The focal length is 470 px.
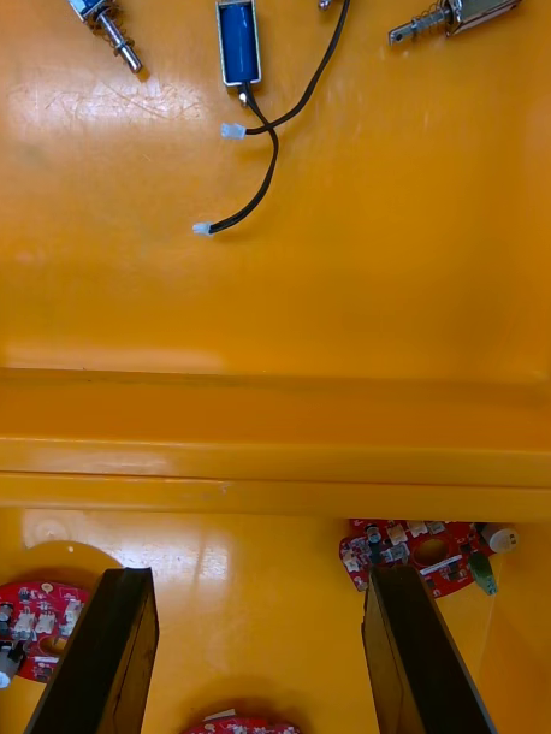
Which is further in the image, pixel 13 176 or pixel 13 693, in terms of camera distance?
pixel 13 693

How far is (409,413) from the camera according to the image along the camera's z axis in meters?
0.206

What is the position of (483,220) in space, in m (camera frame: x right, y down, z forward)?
(0.095, -0.067, 0.216)

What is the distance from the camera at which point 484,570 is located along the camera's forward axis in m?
0.256

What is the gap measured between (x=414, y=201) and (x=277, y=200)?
62 millimetres

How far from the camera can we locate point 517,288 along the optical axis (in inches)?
8.88

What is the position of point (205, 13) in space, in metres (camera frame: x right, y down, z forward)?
(-0.029, -0.144, 0.188)

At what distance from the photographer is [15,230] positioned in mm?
212

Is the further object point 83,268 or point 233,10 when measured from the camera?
point 83,268

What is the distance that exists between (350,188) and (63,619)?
0.870 feet

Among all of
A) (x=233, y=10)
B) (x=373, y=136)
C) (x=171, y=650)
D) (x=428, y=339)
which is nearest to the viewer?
(x=233, y=10)

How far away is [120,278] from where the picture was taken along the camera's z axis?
219 mm

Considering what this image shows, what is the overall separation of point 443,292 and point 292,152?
0.095 m

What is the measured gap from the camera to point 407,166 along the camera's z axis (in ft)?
0.682

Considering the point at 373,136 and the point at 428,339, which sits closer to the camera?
the point at 373,136

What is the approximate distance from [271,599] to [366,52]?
279 millimetres

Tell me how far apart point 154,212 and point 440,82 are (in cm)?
13.5

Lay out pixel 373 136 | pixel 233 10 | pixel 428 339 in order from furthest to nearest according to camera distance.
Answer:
pixel 428 339
pixel 373 136
pixel 233 10

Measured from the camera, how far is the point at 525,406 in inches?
8.54

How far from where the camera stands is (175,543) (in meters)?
0.258

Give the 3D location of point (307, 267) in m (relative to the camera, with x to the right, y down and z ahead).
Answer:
(0.015, -0.046, 0.220)

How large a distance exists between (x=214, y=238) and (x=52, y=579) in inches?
8.13

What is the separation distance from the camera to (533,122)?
20.4cm
